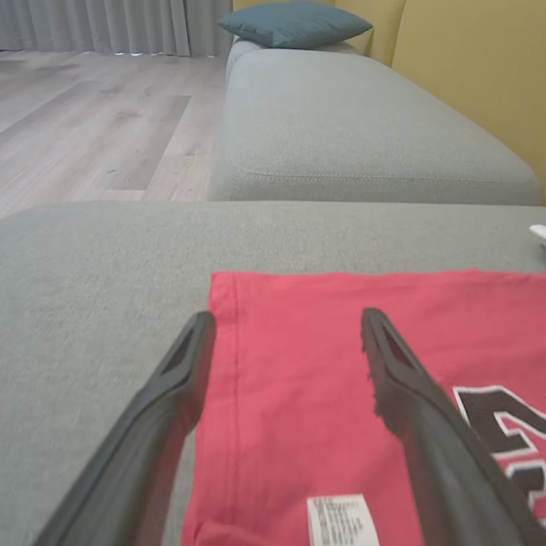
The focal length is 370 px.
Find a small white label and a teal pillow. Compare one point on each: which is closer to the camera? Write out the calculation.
Small white label: at (341, 524), depth ≈ 15.4 cm
Teal pillow: at (297, 25), depth ≈ 139.1 cm
Compare the depths: 15.4 < 139.1
Answer: small white label
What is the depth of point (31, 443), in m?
0.184
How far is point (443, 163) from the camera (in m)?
0.592
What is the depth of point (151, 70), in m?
2.641
